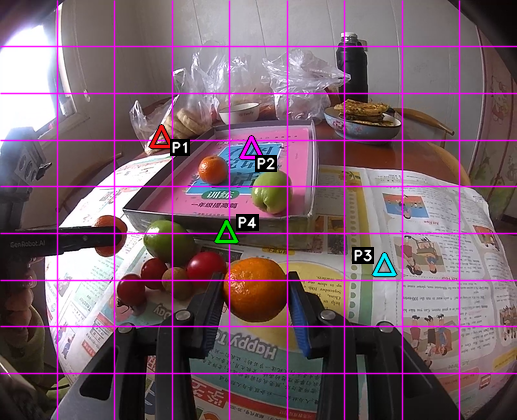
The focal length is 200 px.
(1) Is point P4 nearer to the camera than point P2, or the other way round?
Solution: point P4
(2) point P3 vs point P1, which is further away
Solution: point P1
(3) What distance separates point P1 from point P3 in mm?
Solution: 584
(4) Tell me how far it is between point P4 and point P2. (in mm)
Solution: 234
